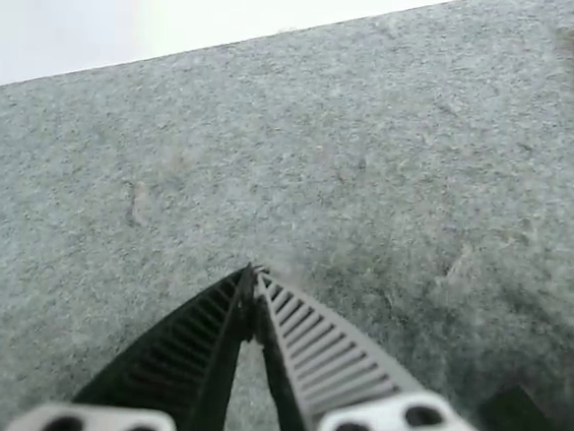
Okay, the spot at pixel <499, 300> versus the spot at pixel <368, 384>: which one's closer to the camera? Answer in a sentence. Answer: I'd say the spot at pixel <368, 384>.
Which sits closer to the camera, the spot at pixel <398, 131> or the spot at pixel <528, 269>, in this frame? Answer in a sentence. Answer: I'd say the spot at pixel <528, 269>.
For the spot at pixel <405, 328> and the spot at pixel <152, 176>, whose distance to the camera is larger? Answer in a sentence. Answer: I think the spot at pixel <152, 176>.
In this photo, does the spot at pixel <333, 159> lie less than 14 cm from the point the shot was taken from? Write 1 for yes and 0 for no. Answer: 0
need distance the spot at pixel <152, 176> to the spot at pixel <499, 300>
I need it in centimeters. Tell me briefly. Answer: Best guess: 21.9 cm.
